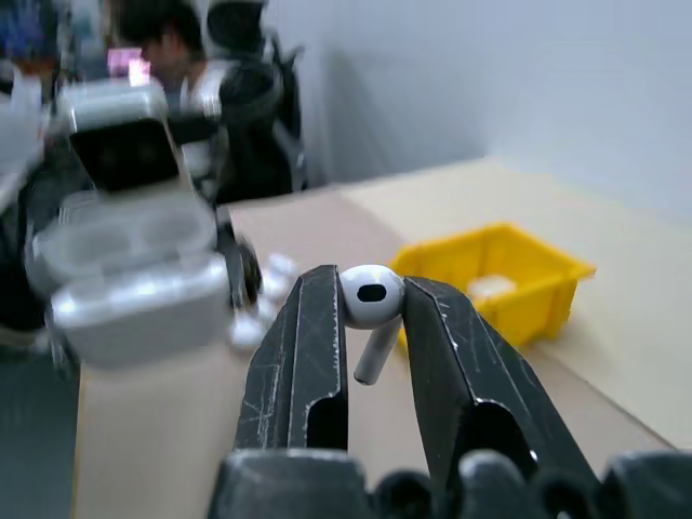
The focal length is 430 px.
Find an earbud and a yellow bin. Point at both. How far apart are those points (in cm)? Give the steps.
Earbud: at (373, 291), depth ~ 9.6 cm
Yellow bin: at (530, 313), depth ~ 35.4 cm
Offset in the image plane ~ 15.5 cm
Depth offset = 35.4 - 9.6 = 25.8 cm
Distance = sqrt(offset in the image plane**2 + depth offset**2) = sqrt(15.5**2 + 25.8**2) = 30.1 cm
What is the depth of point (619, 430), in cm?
30.1
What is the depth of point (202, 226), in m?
0.17
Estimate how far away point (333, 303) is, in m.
0.08
